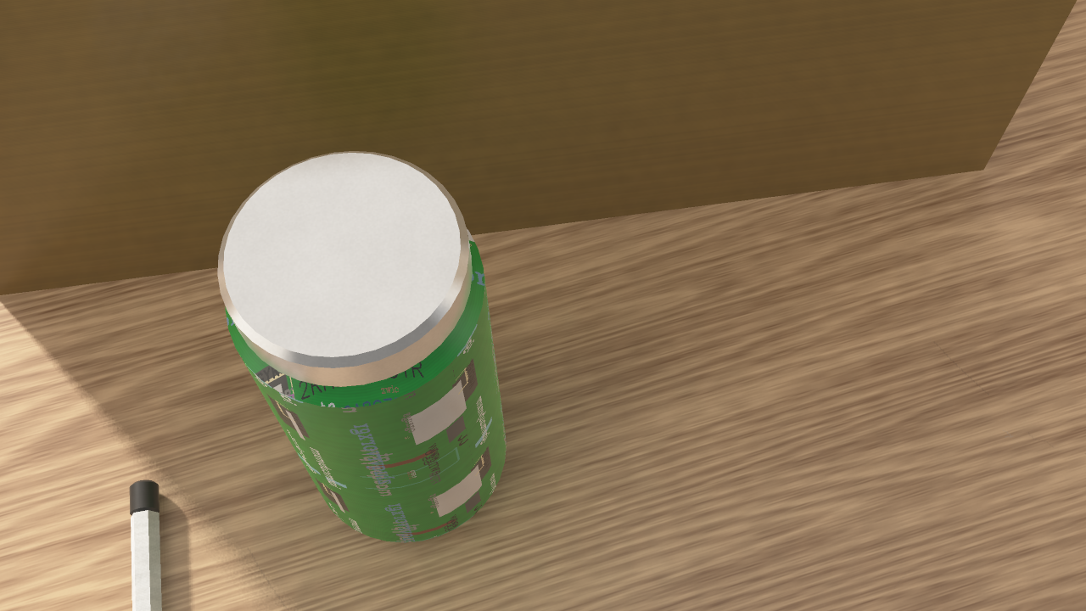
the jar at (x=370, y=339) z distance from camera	281 mm
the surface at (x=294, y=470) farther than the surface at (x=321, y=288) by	131 mm
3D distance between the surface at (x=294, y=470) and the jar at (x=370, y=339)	154 mm
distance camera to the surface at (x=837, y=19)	378 mm
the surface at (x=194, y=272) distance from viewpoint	458 mm
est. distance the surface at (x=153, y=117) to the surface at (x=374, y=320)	140 mm
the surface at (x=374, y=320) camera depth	283 mm
